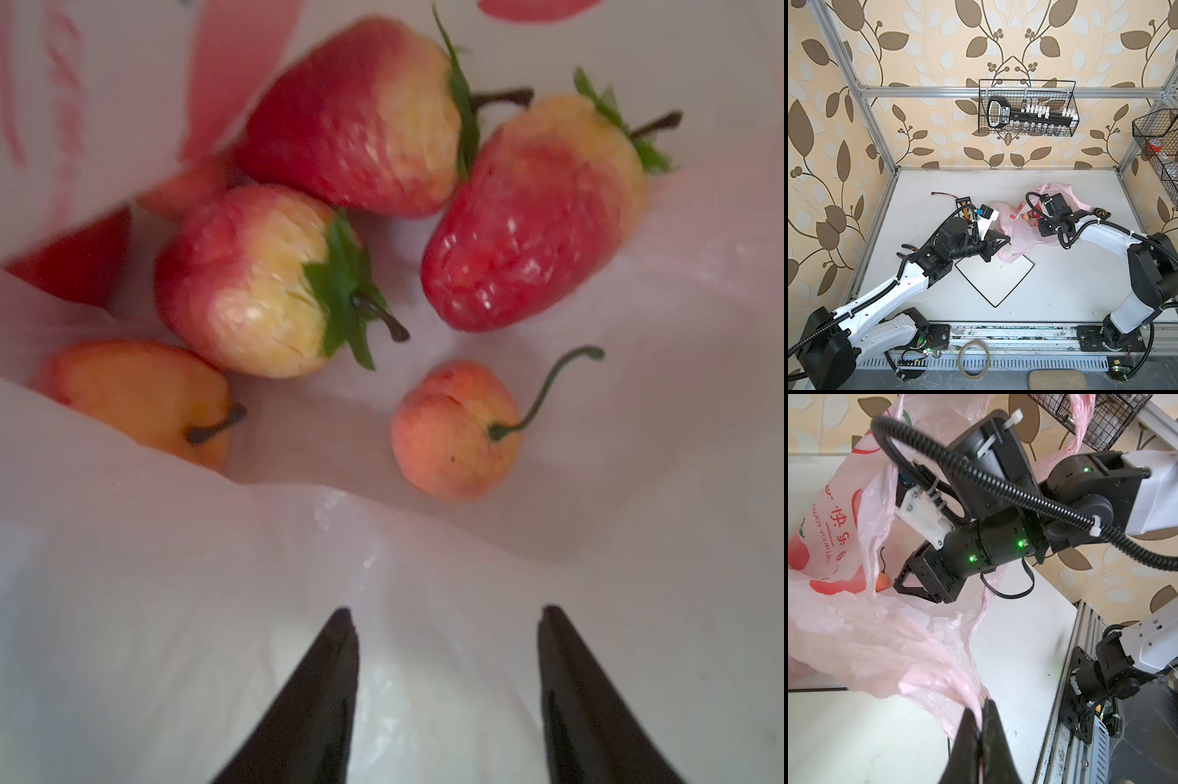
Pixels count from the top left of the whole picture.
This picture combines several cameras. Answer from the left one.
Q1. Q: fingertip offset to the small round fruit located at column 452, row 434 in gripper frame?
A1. 0.3cm to the right, 1.2cm up, 5.3cm forward

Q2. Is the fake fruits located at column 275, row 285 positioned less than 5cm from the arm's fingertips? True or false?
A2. false

